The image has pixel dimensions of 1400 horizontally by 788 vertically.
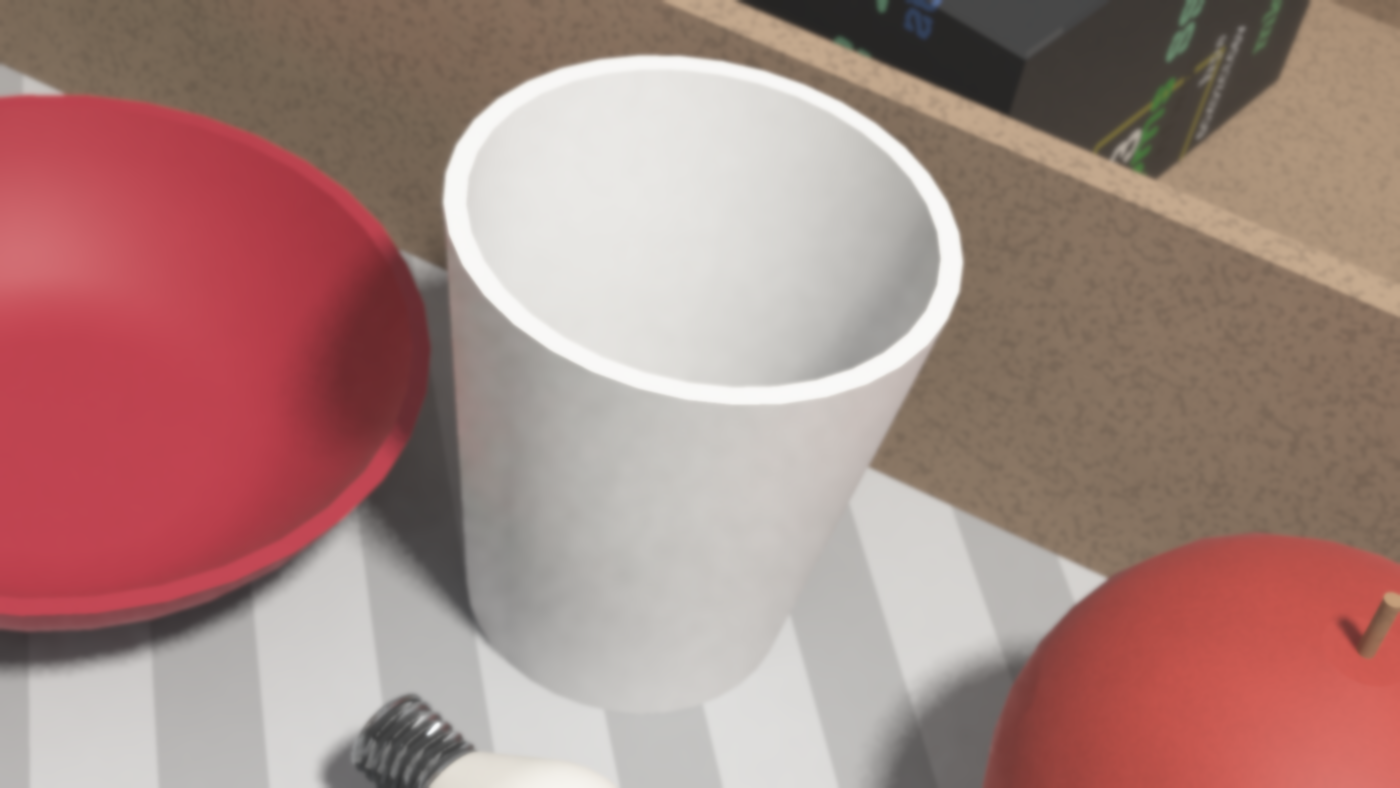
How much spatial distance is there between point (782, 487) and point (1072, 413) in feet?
0.263

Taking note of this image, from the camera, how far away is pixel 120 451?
404 millimetres

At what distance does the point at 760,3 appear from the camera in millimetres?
435

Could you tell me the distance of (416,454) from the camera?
0.420 m

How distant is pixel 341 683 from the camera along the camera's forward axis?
383mm

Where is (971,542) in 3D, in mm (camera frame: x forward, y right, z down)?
(426, 46, 25)

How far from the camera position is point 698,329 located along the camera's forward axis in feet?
1.320

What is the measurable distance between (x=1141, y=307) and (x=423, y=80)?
0.423 feet

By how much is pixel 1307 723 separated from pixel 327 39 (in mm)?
211

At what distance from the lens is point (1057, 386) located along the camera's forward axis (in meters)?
0.405

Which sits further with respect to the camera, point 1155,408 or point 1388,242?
point 1388,242

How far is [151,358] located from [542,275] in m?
0.076

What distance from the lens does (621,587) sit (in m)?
0.361

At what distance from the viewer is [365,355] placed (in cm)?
40.7

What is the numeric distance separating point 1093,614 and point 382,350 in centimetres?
12.8

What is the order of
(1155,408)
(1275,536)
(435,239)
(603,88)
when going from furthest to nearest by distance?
(435,239)
(1155,408)
(603,88)
(1275,536)

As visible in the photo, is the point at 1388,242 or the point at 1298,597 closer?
the point at 1298,597

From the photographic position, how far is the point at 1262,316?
0.379 meters

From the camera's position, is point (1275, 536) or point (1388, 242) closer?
point (1275, 536)

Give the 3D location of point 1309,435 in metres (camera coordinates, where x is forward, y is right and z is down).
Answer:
(0.389, 0.095, 0.006)

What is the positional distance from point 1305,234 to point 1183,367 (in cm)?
11.8

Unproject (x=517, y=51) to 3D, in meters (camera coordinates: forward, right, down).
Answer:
(0.414, -0.030, -0.057)

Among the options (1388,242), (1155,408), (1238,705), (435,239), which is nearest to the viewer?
(1238,705)
